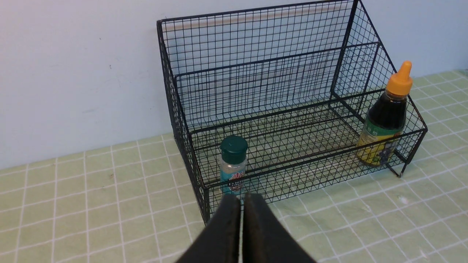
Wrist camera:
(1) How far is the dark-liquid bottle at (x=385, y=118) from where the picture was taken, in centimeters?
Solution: ~50.8 centimeters
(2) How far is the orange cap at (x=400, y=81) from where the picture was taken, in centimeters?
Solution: ~47.5 centimeters
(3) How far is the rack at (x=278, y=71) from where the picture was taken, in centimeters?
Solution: ~66.3 centimeters
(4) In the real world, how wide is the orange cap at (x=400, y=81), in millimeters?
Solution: ~28 millimeters
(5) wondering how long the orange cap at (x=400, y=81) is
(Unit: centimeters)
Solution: ~4.9 centimeters
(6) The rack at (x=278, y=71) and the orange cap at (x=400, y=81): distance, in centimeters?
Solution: ~24.6 centimeters
